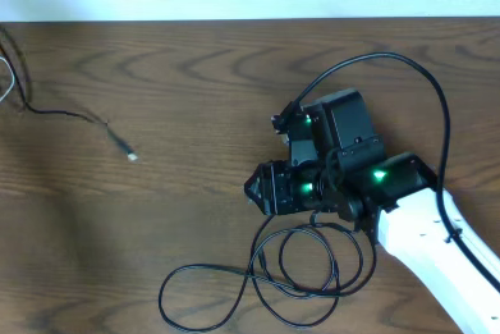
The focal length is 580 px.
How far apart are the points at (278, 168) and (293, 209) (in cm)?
5.5
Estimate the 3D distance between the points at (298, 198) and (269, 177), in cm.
4.4
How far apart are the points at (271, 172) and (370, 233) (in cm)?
16.6
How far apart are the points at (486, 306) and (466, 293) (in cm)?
1.9
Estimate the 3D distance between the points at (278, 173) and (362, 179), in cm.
15.6
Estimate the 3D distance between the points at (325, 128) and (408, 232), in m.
0.156
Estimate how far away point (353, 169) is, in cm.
60.5
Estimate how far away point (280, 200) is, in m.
0.707
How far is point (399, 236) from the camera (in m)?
0.529
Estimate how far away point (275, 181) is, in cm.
70.2
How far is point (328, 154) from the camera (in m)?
0.628
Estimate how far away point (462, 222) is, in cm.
51.1
